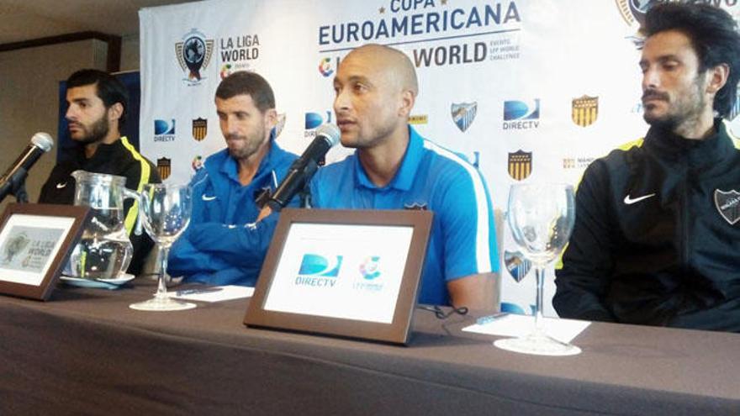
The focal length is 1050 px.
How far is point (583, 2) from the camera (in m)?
2.991
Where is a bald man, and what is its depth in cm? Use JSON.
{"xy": [409, 178], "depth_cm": 220.0}
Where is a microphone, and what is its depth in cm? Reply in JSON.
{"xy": [304, 166], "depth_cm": 170.5}
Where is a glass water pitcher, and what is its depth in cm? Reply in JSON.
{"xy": [103, 227], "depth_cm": 176.7}
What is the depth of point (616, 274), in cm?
213.1
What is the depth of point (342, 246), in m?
1.470
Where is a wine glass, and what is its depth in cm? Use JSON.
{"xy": [541, 247], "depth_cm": 139.4}
